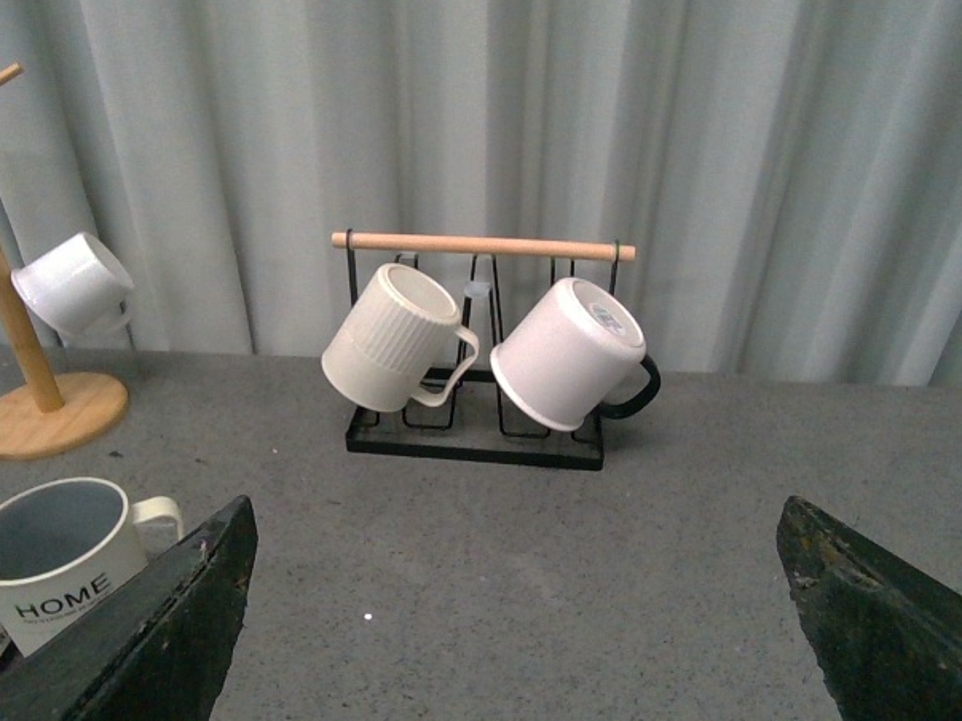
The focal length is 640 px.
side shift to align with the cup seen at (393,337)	left: 2.1 inches
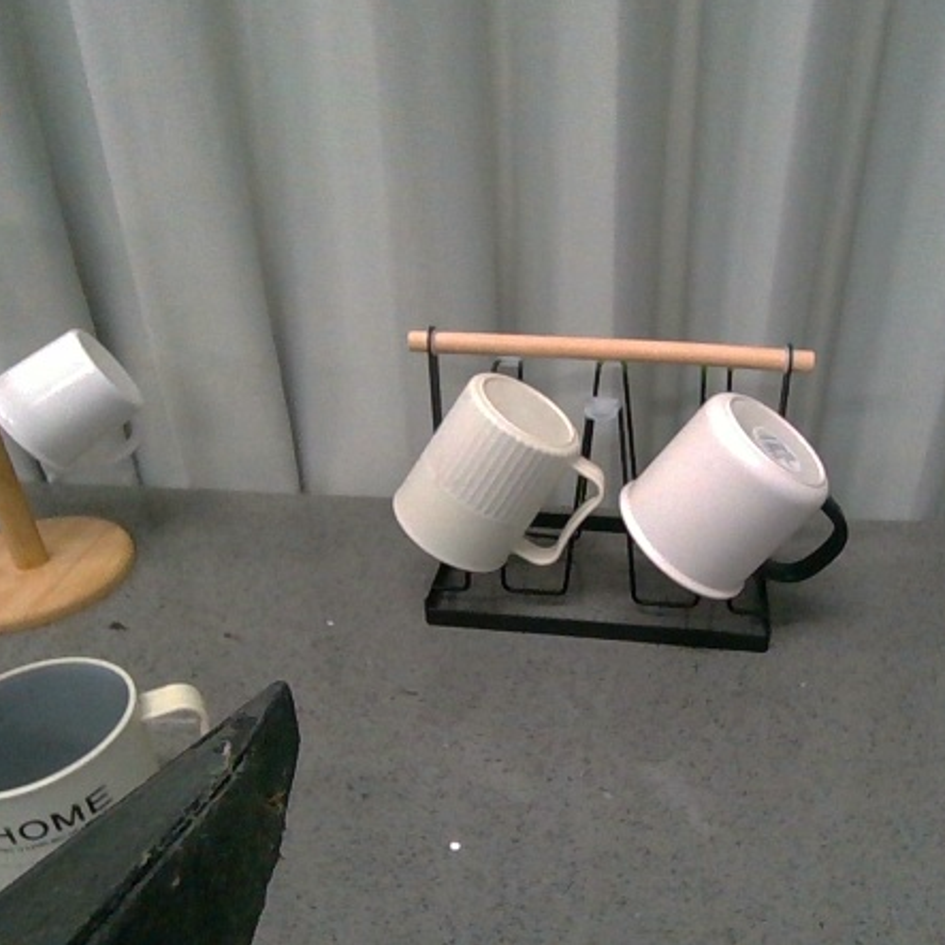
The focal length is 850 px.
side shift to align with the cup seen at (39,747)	left: 9.7 inches
